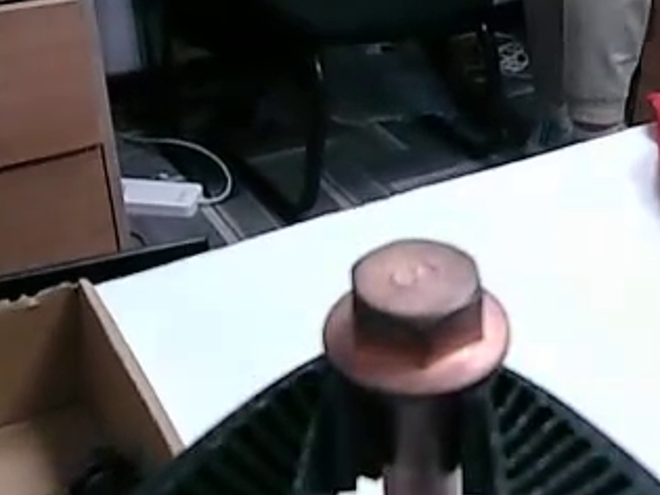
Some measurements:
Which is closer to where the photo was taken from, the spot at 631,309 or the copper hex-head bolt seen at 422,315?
The copper hex-head bolt seen at 422,315 is nearer.

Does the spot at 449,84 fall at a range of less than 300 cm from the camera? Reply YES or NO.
YES.

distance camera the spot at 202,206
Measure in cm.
I'd say 191.8 cm.

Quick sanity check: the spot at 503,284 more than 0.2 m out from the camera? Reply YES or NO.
YES.

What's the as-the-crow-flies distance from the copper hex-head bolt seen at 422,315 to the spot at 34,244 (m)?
About 1.220 m, straight-line.

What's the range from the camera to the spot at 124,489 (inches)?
About 12.3 in.

